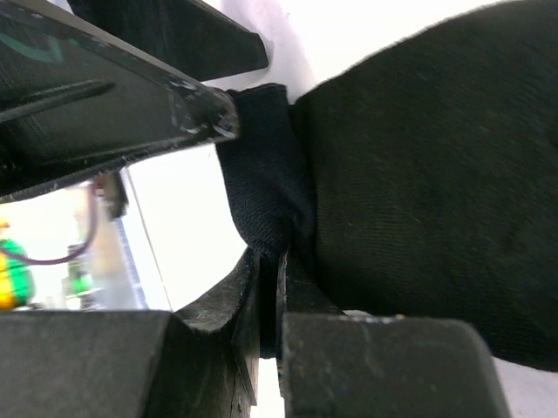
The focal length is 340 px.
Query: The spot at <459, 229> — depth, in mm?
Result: 92 millimeters
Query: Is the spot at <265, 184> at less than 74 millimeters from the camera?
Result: no
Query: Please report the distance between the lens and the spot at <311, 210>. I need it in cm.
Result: 13.1 centimeters
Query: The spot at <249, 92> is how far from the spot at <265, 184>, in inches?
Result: 1.4 inches
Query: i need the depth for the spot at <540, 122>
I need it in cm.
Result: 7.4 centimeters
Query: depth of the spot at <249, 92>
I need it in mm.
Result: 129 millimeters
